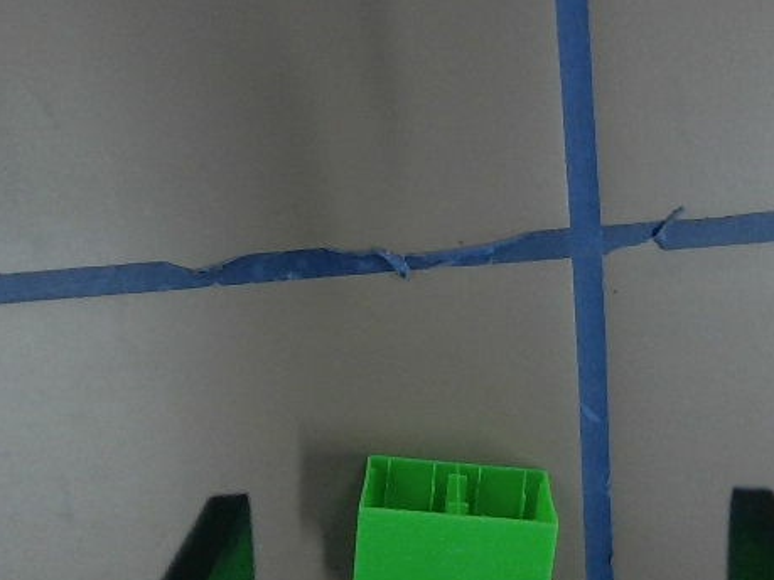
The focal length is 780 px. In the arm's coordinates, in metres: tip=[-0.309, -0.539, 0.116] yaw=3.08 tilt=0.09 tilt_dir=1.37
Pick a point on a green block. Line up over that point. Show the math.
Green block: at (456, 538)
Going straight down, the gripper lands at: (469, 347)
Offset right in the picture ~ -0.006 m
Offset up in the picture ~ -0.052 m
Picture right, in the arm's axes = (cos(yaw), sin(yaw)) = (cos(3.08), sin(3.08)) = (-0.998, 0.062)
Picture up, in the arm's axes = (-sin(yaw), cos(yaw)) = (-0.062, -0.998)
Move = offset right * picture right + offset up * picture up = -0.006 * (-0.998, 0.062) + (-0.052) * (-0.062, -0.998) = (0.009, 0.052) m
Target = tip + move = (-0.309, -0.539) + (0.009, 0.052) = (-0.300, -0.487) m
Length of the move = sqrt(0.009**2 + 0.052**2) = 0.053 m
Lined up before moving (within 0.02 m)? 0.053 >= 0.02, so no
